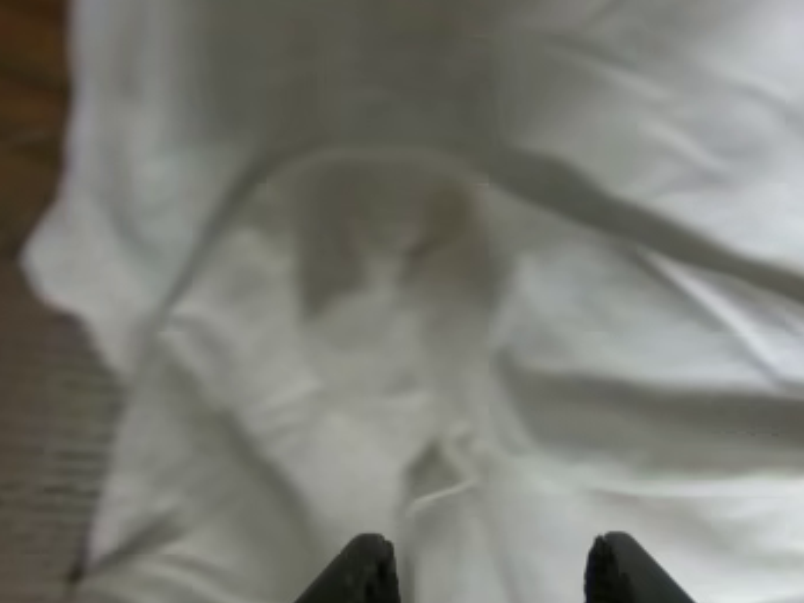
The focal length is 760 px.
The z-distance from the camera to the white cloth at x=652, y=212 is 6.7 inches.
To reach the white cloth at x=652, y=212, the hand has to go right.
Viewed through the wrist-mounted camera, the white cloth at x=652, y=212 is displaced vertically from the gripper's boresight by 0.6 inches up.
